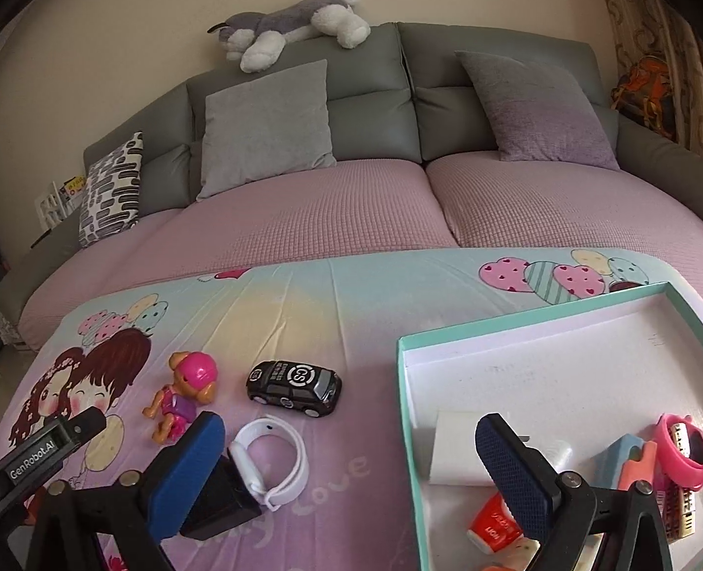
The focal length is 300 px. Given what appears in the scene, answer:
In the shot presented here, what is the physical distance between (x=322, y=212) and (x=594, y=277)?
1.339 feet

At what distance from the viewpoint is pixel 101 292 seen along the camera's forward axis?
1.612ft

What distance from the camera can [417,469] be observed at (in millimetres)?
147

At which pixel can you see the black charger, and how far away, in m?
(221, 500), 0.126 m

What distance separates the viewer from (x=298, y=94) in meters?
0.718

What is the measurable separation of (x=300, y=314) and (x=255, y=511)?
0.179 metres

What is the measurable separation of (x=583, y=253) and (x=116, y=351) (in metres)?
0.577

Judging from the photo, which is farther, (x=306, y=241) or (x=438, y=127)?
(x=438, y=127)

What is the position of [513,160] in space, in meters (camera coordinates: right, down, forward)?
(0.384, -0.312, 0.612)

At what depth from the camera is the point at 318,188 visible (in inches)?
23.26

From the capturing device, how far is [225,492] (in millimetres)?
130

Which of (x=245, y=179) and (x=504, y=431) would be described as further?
(x=245, y=179)

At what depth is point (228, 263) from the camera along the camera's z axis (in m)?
0.434

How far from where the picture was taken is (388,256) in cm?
33.9

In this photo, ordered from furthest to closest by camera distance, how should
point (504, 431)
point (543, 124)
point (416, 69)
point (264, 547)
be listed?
point (416, 69)
point (543, 124)
point (264, 547)
point (504, 431)

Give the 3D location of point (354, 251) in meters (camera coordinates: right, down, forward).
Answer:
(0.004, -0.046, 0.403)

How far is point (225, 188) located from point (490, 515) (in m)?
0.848

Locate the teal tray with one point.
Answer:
[409, 421]

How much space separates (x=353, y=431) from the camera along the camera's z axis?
0.179 metres
